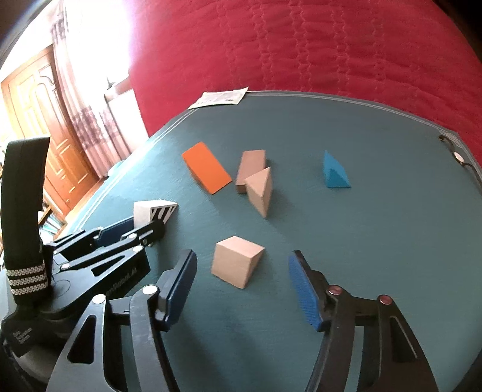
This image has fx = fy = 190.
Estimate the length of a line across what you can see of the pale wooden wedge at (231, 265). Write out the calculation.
Real span ≈ 3.6 cm
Opposite edges: (224, 281), (244, 239)
Span in the image = √((244 − 224)² + (281 − 239)²) = 47 px
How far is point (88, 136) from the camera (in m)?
1.38
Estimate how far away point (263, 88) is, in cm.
44.2
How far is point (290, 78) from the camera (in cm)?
39.0
